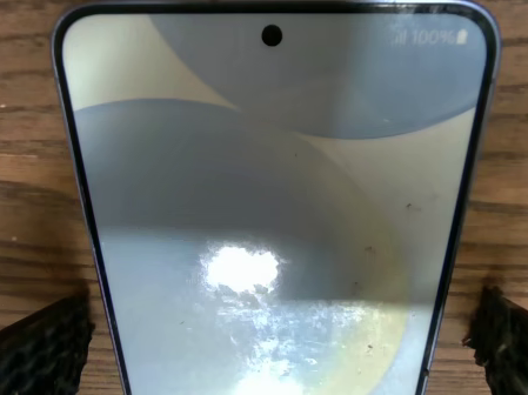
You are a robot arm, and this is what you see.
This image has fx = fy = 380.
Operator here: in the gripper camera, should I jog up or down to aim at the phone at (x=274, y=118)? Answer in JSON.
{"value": "up"}
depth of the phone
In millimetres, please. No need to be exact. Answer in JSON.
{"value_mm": 69}
